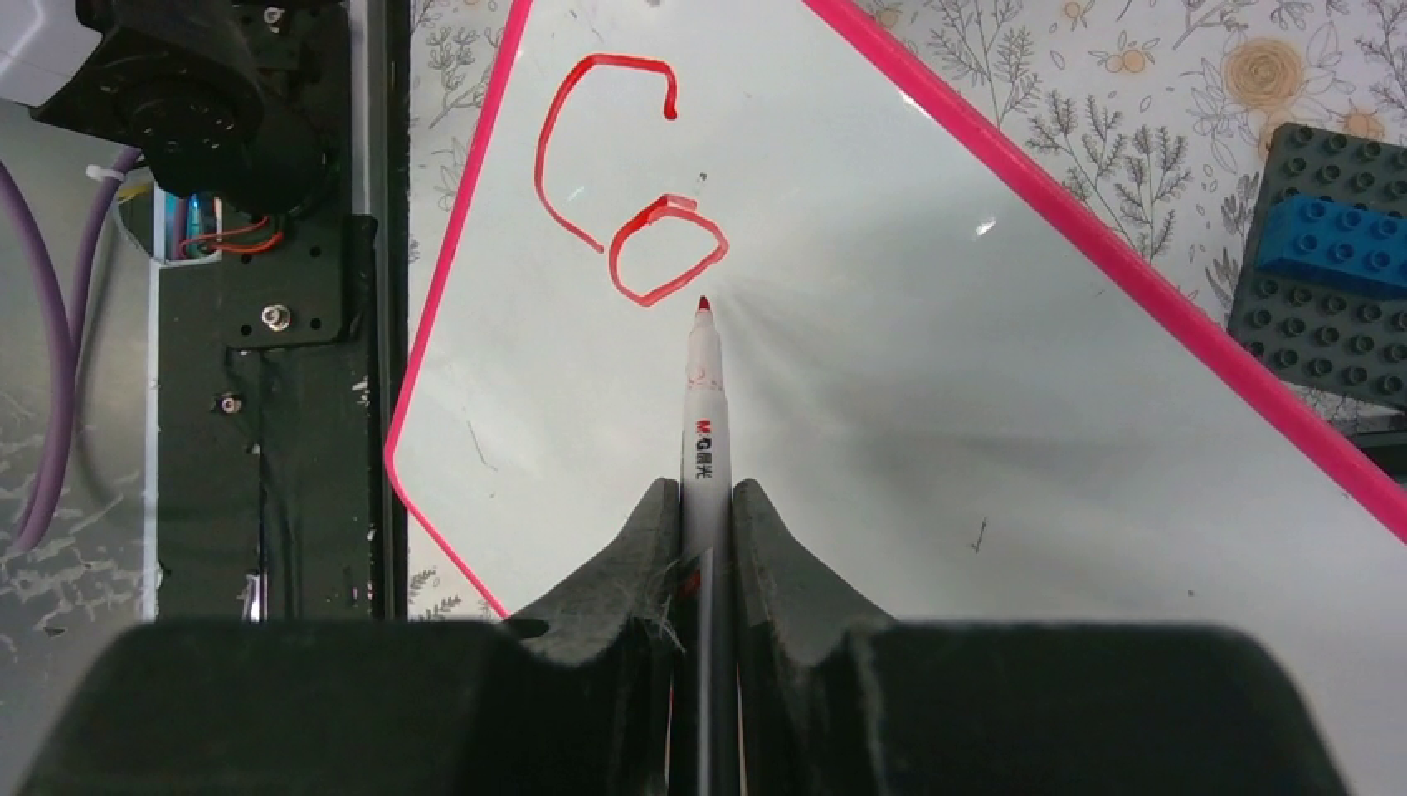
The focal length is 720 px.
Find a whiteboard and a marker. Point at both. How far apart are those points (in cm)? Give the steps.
Whiteboard: pixel (1017, 440), depth ≈ 16.7 cm
Marker: pixel (705, 684), depth ≈ 10.2 cm
Offset in the image plane ≈ 7.9 cm
Depth offset = 16.7 − 10.2 = 6.5 cm
Straight-line distance = √(offset in the image plane² + depth offset²) = √(7.9² + 6.5²) = 10.2 cm
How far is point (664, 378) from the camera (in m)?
0.22
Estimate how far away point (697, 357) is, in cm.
16.3
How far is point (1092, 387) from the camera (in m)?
0.15
